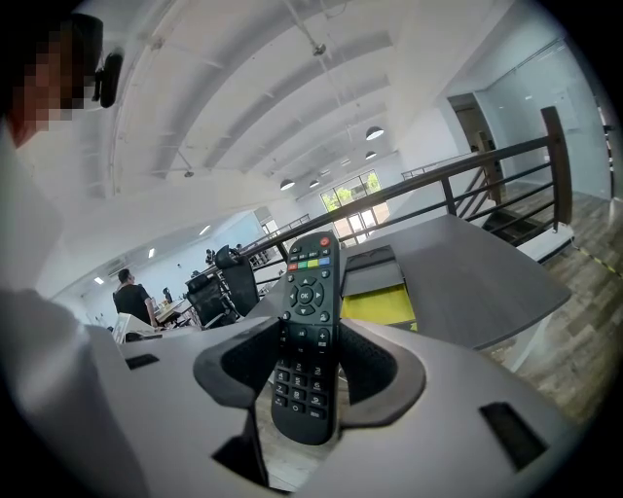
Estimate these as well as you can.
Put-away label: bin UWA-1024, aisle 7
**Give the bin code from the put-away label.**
UWA-1024

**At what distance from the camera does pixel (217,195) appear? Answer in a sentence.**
From where the picture was taken, pixel (217,195) is about 3.89 m away.

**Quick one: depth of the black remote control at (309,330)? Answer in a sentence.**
Relative to the camera, the black remote control at (309,330) sits at a depth of 0.09 m.

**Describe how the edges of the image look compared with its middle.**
The corners are dark and the view is curved, as with a fisheye lens, while the middle is bright.

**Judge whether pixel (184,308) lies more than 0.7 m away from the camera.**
yes

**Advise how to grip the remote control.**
Hold it gently by its sides, without pressing buttons.

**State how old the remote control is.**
Can't tell its age from the photo.

